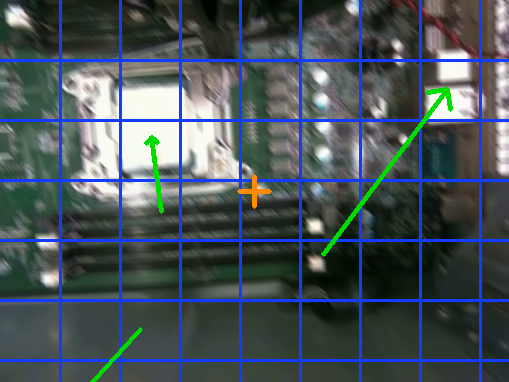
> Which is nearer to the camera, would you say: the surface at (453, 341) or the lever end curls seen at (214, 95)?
The surface at (453, 341).
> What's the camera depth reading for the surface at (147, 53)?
17.1 cm.
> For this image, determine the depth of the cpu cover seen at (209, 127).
17.0 cm.
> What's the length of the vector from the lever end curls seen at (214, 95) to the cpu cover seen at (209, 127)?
1.8 cm.
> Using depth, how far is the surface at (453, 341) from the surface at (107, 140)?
18.2 cm.
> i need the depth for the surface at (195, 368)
11.2 cm.
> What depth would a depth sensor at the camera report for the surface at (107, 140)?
17.0 cm.
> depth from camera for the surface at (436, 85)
15.0 cm.
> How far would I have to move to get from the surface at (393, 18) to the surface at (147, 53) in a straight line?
13.0 cm.
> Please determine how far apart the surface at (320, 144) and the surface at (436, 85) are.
6.2 cm.
